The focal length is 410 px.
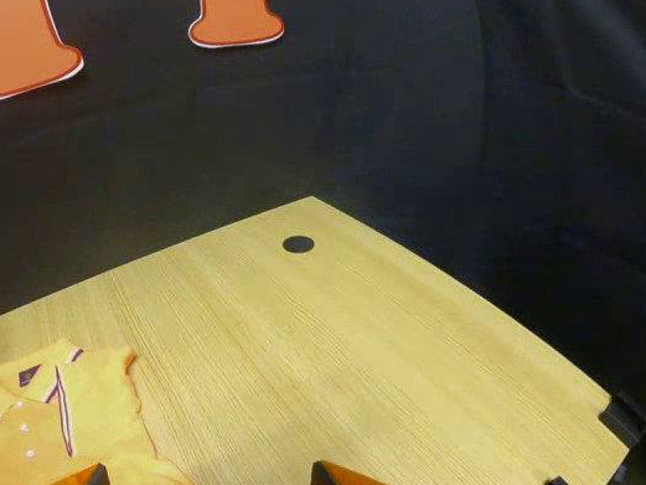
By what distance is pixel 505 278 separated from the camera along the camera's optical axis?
0.977 meters

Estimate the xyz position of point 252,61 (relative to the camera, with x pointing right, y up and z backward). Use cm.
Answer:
(-8.5, 32.3, -56.0)

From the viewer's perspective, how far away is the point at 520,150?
2.807ft

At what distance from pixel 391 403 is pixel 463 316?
0.602 ft

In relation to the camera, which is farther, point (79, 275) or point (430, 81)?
point (430, 81)

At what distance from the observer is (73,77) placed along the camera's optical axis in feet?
1.342

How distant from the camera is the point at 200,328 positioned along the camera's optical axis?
0.489 m

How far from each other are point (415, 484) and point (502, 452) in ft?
0.334

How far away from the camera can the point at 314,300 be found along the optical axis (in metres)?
0.537

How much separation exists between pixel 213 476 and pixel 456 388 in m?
0.275

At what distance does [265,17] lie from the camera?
527 mm

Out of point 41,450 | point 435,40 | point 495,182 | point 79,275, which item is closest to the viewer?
point 41,450

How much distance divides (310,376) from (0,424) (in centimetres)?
39.0

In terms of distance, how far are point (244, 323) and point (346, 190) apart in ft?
1.488

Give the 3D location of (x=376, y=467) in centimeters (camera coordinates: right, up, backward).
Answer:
(6.5, -22.6, -31.4)

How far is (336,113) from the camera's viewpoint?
2.350 ft

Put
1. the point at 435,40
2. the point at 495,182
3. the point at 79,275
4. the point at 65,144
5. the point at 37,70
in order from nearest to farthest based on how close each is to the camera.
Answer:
1. the point at 37,70
2. the point at 65,144
3. the point at 79,275
4. the point at 435,40
5. the point at 495,182

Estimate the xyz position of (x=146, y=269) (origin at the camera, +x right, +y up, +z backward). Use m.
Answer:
(-0.289, -0.047, -0.609)

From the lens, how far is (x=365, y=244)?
666mm

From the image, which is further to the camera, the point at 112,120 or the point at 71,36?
the point at 112,120

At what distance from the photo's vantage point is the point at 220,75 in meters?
0.543

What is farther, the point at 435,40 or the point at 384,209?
the point at 384,209

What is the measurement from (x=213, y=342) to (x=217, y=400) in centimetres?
10.0
